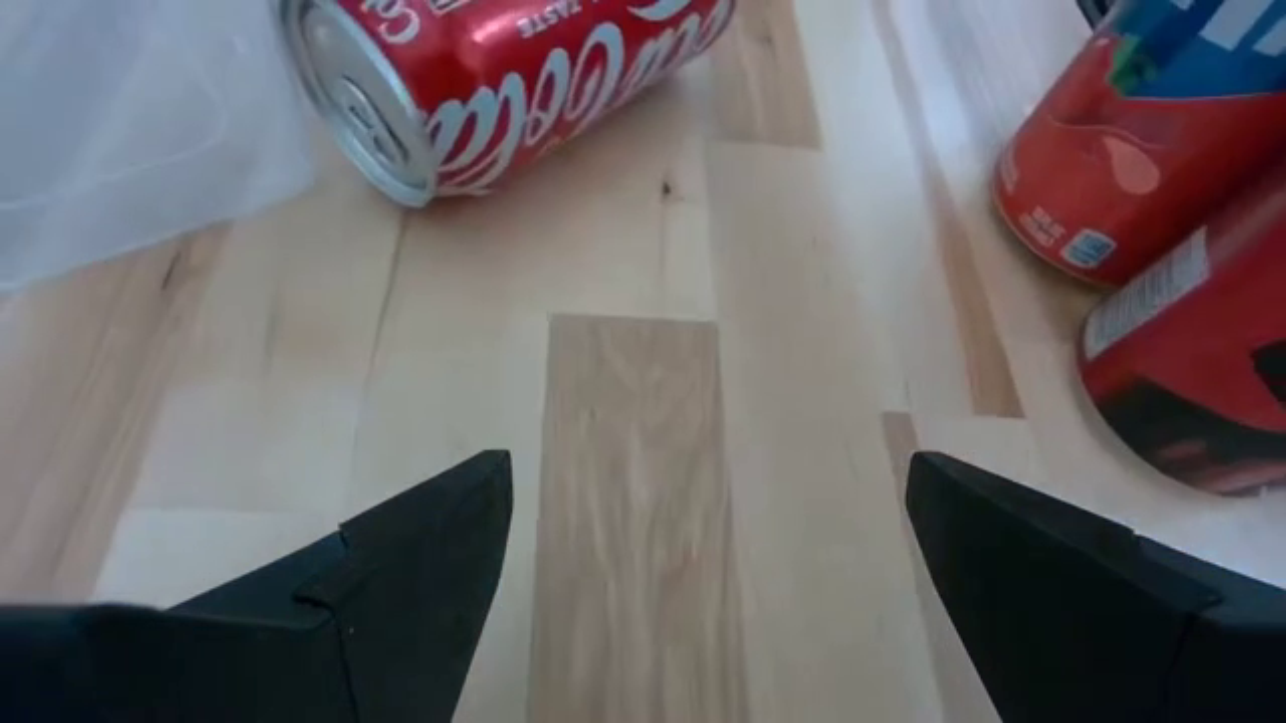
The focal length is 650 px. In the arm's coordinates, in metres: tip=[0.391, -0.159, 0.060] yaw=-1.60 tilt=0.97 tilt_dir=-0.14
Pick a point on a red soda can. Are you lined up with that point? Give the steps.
Red soda can: at (453, 83)
Going straight down, the gripper lands at: (660, 571)
Error right in the picture: about -0.057 m
Error up in the picture: about 0.091 m
Picture right, in the arm's axes = (cos(yaw), sin(yaw)) = (cos(-1.60), sin(-1.60)) = (-0.029, -1.000)
Picture up, in the arm's axes = (-sin(yaw), cos(yaw)) = (1.000, -0.029)
Move = error right * picture right + error up * picture up = -0.057 * (-0.029, -1.000) + 0.091 * (1.000, -0.029) = (0.093, 0.054) m
Target = tip + move = (0.391, -0.159) + (0.093, 0.054) = (0.484, -0.105) m
Length of the move = sqrt(0.093^2 + 0.054^2) = 0.108 m
Lined up (within 0.02 m)? 0.108 >= 0.02, so no
